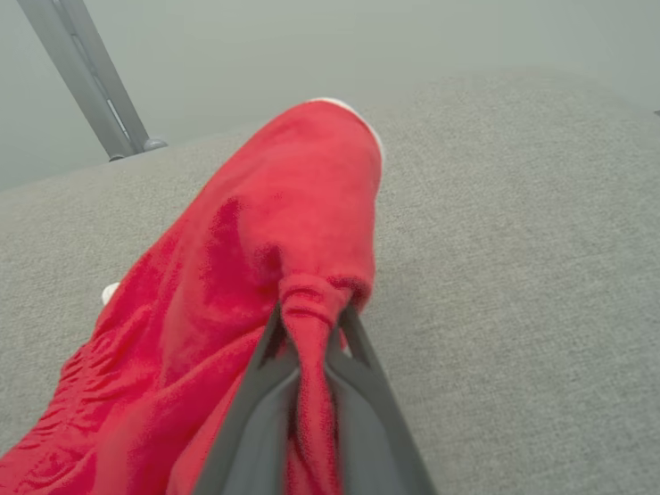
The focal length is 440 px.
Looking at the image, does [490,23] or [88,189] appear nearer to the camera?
[88,189]

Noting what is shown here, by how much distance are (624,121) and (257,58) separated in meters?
0.48

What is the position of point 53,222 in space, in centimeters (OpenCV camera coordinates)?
(-20.3, -1.9, 30.9)

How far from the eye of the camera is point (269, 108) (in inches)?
26.80

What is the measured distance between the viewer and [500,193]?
10.16 inches

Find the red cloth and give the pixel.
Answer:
[226, 322]

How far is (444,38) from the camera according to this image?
66.1cm

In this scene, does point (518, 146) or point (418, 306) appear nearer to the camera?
point (418, 306)

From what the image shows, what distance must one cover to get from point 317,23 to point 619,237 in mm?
522

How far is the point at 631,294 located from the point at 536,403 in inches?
2.82

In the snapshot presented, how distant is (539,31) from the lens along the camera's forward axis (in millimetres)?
677

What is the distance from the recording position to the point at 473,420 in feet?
0.54

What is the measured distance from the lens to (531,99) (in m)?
0.34

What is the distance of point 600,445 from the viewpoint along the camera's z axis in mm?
154

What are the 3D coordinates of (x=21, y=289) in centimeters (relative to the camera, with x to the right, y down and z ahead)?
(-18.7, 2.5, 25.2)

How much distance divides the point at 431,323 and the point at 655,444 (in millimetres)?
88

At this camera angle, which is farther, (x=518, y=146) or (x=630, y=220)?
(x=518, y=146)

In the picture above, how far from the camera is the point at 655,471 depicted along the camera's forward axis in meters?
0.15
